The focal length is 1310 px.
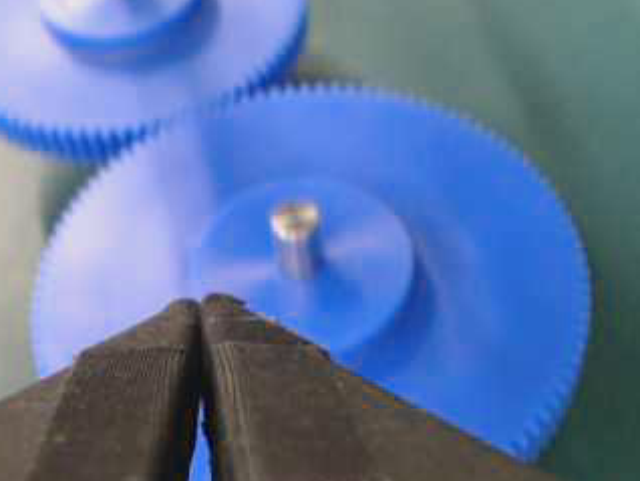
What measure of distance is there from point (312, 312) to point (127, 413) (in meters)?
0.23

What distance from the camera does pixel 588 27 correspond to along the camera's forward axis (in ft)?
1.57

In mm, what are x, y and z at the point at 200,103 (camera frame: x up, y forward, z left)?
(42, 400, 37)

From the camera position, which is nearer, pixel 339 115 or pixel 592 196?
pixel 339 115

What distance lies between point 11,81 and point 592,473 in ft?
0.70

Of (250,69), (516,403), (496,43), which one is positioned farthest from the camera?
(496,43)

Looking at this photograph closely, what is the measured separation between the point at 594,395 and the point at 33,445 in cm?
30.6

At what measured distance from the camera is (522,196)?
0.36 metres

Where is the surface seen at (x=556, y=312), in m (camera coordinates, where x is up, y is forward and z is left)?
(-0.019, 0.341, -0.061)

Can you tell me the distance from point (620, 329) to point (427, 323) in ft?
0.27

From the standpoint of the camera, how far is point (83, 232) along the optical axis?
36.8 centimetres

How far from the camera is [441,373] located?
336mm

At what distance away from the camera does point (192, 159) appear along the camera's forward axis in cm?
38.1

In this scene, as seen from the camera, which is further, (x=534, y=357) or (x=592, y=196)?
(x=592, y=196)

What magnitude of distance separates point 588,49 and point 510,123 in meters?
0.04

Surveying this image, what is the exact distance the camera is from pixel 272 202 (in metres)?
0.36

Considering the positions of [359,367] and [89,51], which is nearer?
[359,367]

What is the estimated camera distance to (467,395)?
0.33m

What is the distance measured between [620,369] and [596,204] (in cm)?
6.3

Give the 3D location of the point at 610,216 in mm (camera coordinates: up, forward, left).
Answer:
(8, 425, -92)

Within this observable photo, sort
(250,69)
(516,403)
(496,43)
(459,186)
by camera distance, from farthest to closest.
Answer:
(496,43)
(250,69)
(459,186)
(516,403)

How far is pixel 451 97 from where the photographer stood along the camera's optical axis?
0.46 metres

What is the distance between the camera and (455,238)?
0.36 metres
